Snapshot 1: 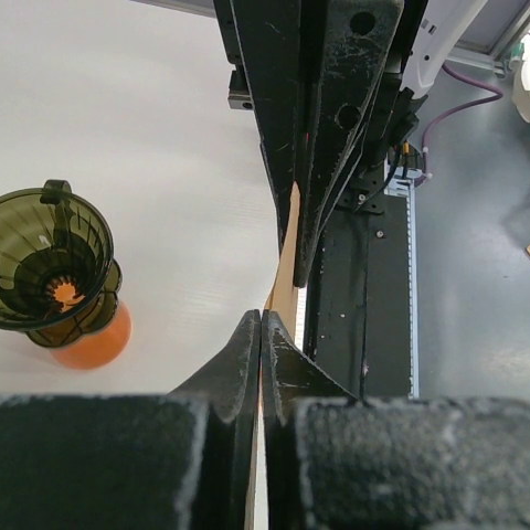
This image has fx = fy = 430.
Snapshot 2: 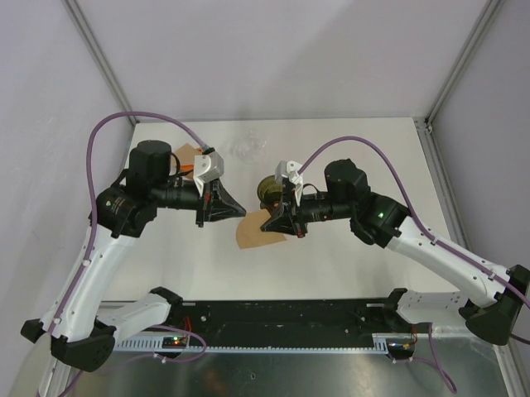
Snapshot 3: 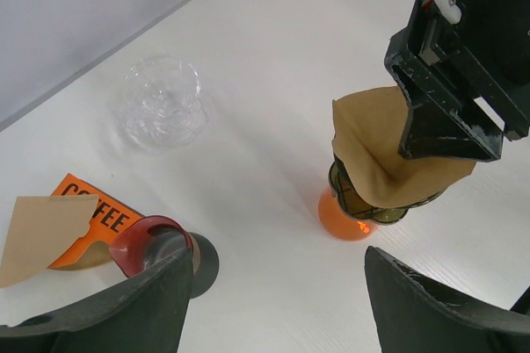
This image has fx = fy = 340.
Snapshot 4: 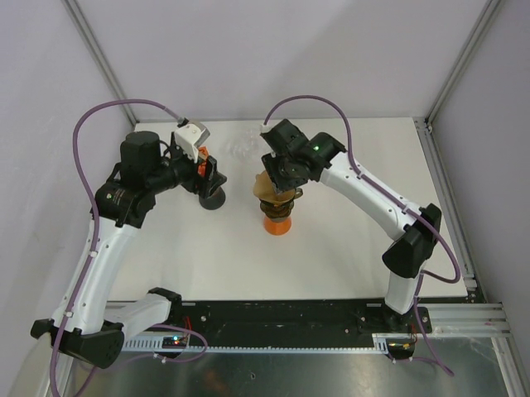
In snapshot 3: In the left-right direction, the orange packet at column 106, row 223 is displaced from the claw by 0.217 metres to the left.
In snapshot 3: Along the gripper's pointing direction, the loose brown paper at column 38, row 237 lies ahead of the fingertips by 0.163 metres.
